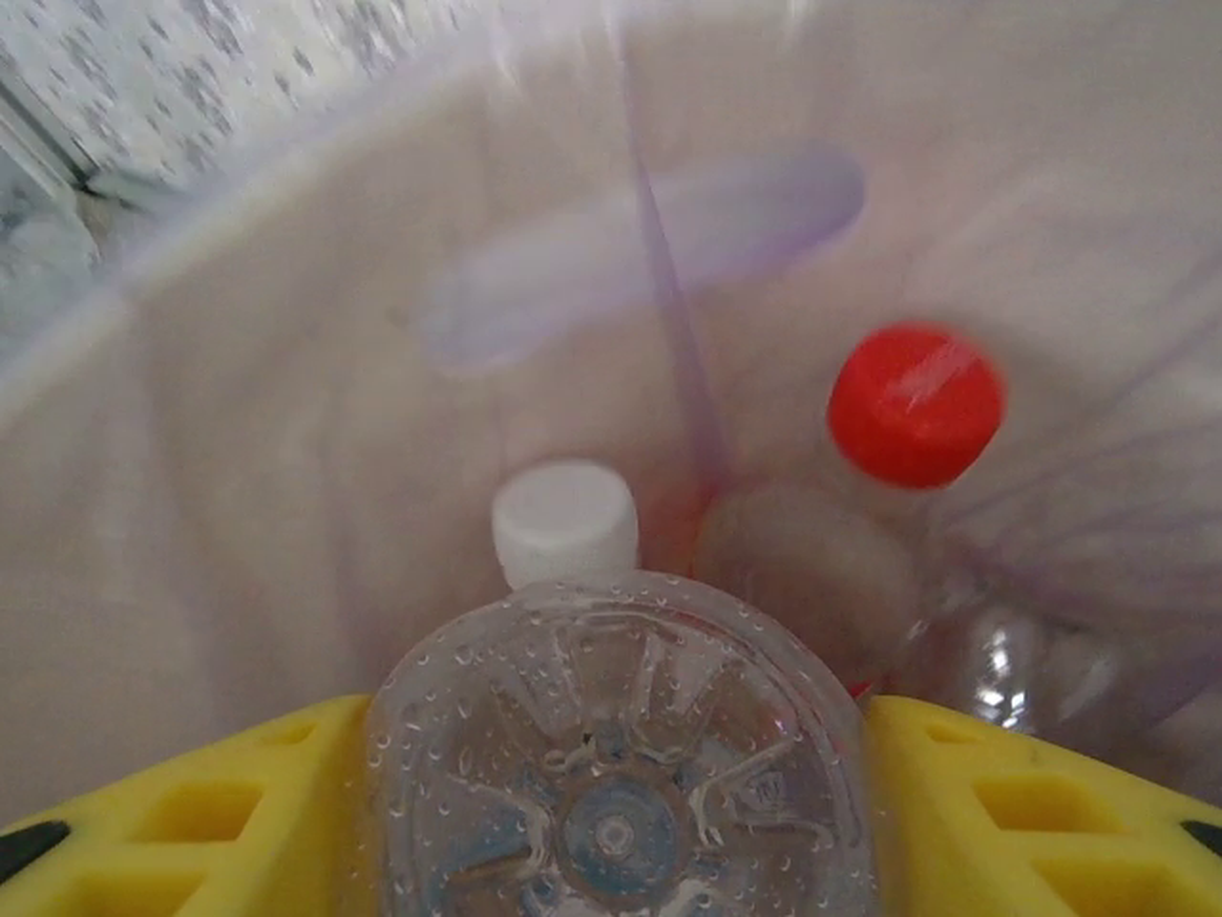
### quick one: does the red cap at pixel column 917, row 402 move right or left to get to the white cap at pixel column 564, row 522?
Left

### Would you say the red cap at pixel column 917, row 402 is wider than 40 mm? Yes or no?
No

